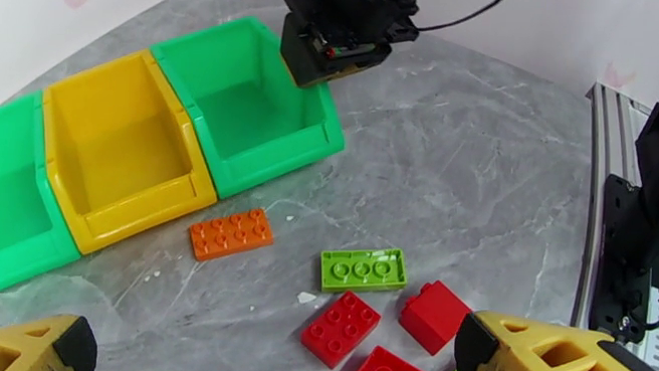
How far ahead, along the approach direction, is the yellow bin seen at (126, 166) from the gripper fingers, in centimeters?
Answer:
27.6 cm from the fingertips.
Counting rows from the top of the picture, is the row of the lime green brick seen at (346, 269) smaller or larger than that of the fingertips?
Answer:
The row number is smaller for the lime green brick seen at (346, 269).
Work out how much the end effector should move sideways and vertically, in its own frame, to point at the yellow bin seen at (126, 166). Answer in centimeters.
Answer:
The sideways and vertical offset from the gripper's axis to the yellow bin seen at (126, 166) is 14.8 cm left and 12.1 cm down.
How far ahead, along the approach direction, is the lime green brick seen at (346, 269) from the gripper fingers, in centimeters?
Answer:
16.6 cm from the fingertips.
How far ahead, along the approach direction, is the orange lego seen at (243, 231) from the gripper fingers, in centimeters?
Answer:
20.2 cm from the fingertips.
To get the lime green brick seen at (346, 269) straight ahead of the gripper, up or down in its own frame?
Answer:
You'd move down.
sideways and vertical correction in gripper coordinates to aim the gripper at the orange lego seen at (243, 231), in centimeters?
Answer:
Move the gripper 2.8 cm left and 13.6 cm down.
